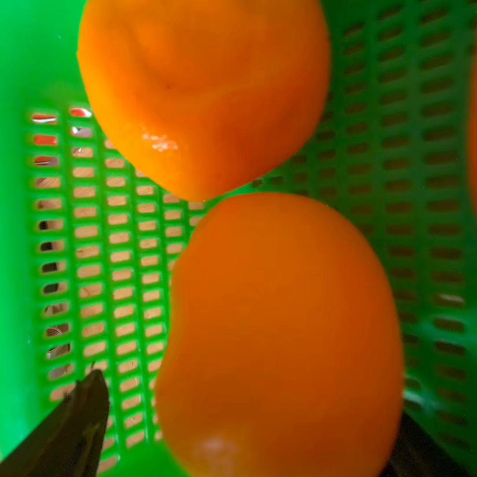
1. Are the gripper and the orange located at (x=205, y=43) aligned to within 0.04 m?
no
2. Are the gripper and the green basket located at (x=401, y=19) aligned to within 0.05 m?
no
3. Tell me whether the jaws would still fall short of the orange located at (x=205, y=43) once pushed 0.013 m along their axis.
yes
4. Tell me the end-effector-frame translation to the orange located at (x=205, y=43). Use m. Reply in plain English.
You'd move 0.007 m left, 0.091 m up and 0.024 m forward.
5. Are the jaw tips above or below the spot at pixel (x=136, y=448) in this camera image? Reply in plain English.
The jaw tips appear above the spot at pixel (x=136, y=448) in the camera image.
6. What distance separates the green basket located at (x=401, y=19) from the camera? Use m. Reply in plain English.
0.089 m.
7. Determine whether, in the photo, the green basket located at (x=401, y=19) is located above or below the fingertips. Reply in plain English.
In the photo, the green basket located at (x=401, y=19) is above the fingertips.
